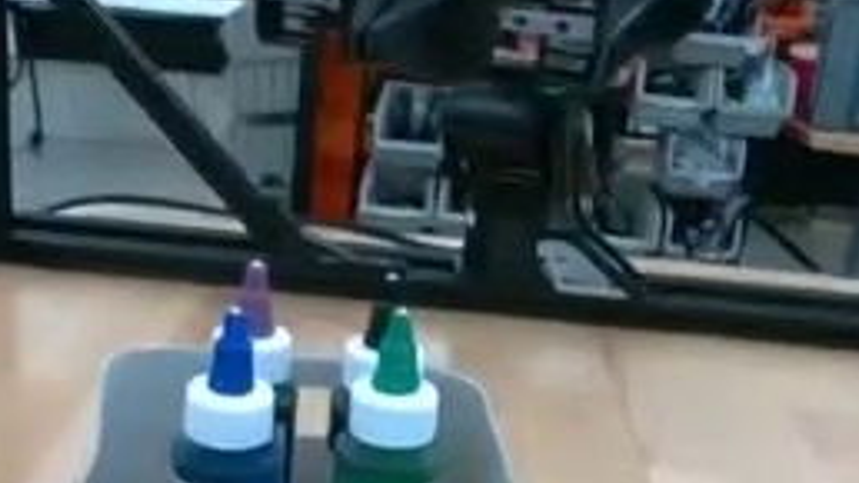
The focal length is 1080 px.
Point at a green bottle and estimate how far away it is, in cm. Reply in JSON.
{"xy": [384, 471], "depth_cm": 33.1}
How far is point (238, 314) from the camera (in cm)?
32.4
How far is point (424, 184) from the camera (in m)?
2.20
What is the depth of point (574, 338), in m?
0.68
